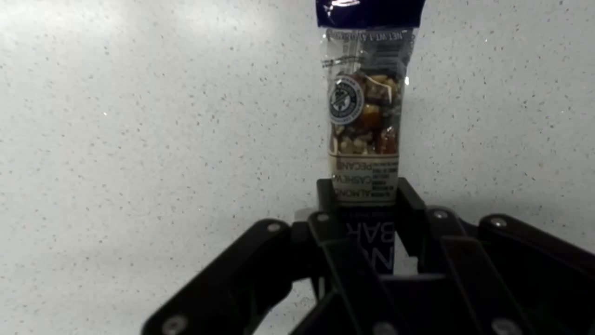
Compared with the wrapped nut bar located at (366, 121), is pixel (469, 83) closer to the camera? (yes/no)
No.
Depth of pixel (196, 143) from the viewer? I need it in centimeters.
28.7 cm from the camera.
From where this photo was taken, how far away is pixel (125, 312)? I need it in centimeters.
The depth is 31.2 cm.
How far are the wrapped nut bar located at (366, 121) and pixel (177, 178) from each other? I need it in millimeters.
Best guess: 203 mm.
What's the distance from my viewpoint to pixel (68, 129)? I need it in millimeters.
Close to 285 mm.
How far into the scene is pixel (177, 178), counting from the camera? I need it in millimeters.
Pixel (177, 178) sits about 292 mm away.
